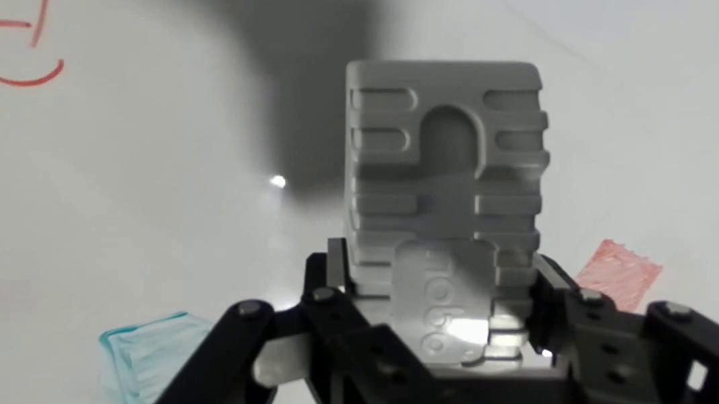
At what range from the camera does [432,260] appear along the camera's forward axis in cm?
13.8

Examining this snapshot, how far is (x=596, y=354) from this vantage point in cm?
9.4

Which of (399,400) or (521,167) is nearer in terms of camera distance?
(399,400)

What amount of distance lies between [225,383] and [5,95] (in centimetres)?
20.7

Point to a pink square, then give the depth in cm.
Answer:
(620, 271), 33.0 cm

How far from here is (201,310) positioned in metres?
0.266

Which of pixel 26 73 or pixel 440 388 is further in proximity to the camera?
pixel 26 73

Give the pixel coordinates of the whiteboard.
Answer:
(149,169)

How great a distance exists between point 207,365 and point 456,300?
3.02 inches

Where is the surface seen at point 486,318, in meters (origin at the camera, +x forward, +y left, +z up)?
(0.142, -0.039, -0.036)

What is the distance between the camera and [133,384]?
0.882 feet

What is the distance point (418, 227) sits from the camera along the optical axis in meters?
0.136

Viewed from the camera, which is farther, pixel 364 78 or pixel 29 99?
pixel 29 99

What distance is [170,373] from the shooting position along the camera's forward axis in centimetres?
27.3

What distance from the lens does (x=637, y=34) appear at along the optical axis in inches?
11.03

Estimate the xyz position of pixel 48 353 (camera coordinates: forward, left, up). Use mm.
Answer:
(251, 175, -86)

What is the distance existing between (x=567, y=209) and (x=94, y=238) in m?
0.283

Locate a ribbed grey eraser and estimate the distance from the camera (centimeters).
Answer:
(445, 203), 13.6 centimeters

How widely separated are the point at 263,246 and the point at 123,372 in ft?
0.369

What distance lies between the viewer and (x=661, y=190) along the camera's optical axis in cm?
31.8
